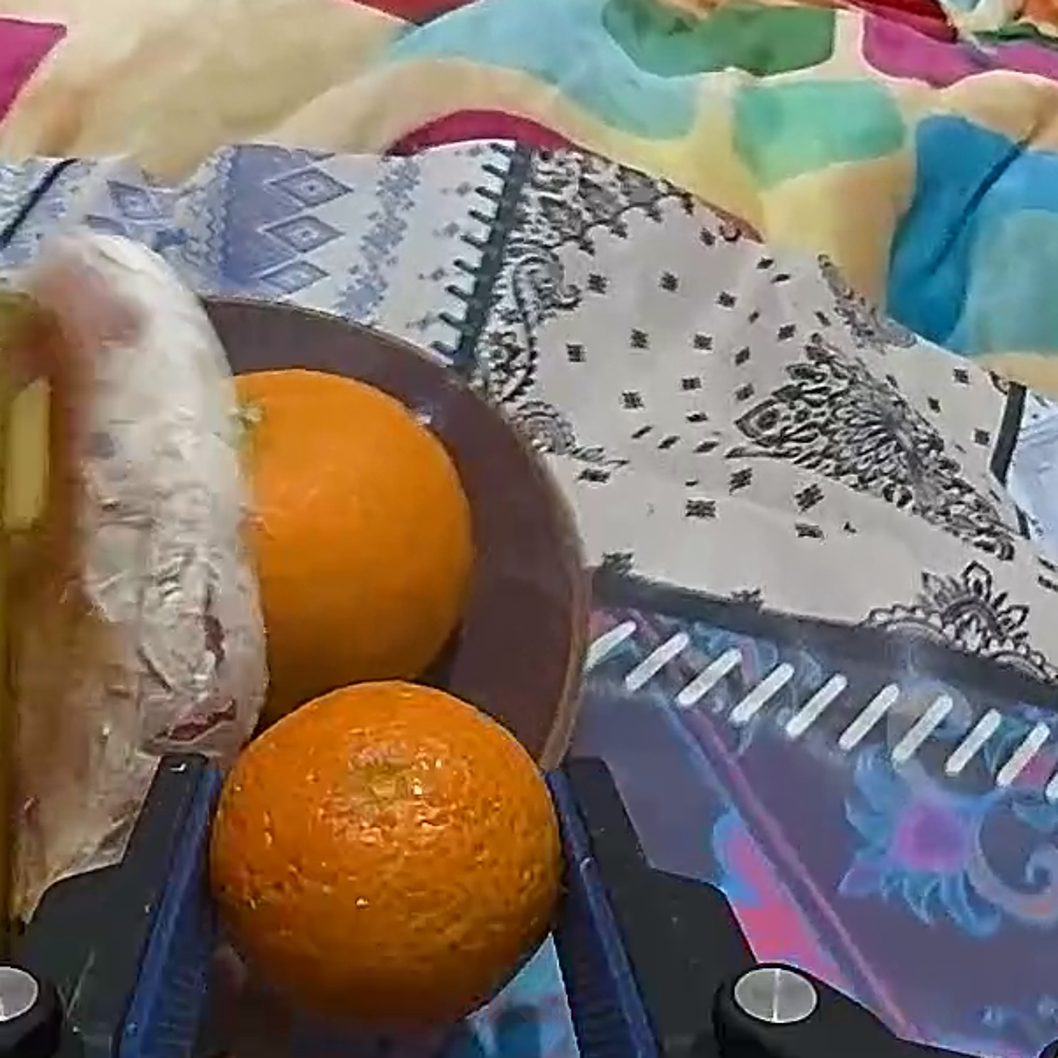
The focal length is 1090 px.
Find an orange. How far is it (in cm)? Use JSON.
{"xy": [389, 835], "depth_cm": 9.9}
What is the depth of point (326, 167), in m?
0.376
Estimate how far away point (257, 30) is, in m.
0.468
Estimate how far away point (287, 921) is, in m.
0.099
